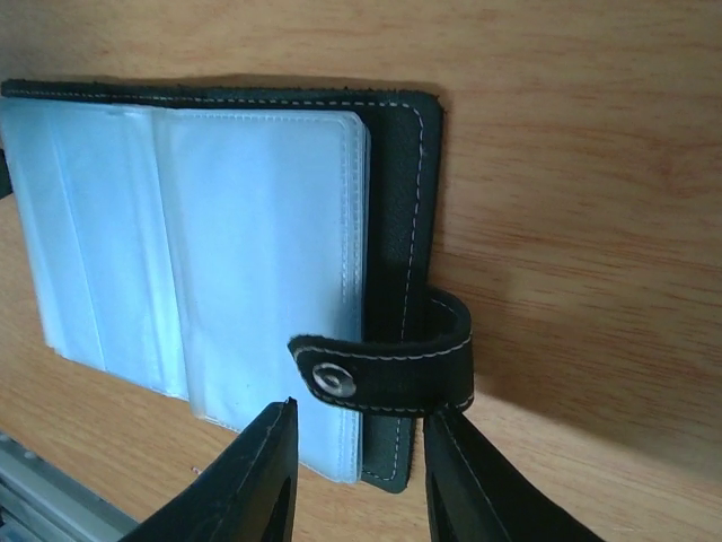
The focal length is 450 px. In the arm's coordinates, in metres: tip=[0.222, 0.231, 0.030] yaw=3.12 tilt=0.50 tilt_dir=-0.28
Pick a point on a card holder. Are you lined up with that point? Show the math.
Card holder: pixel (402, 121)
Going straight down, the gripper lands at: (360, 425)
Error right in the picture ≈ 0.001 m
Error up in the picture ≈ 0.062 m
Picture right, in the arm's axes = (cos(yaw), sin(yaw)) = (cos(3.12), sin(3.12)) = (-1.000, 0.022)
Picture up, in the arm's axes = (-sin(yaw), cos(yaw)) = (-0.022, -1.000)
Move = error right · picture right + error up · picture up = 0.001 · (-1.000, 0.022) + 0.062 · (-0.022, -1.000) = (-0.002, -0.062) m
New position = tip + move = (0.222, 0.231) + (-0.002, -0.062) = (0.220, 0.169) m
Distance to move = √((-0.002)² + (-0.062)²) = 0.062 m
Lined up (within 0.02 m)? 0.062 ≥ 0.02, so no
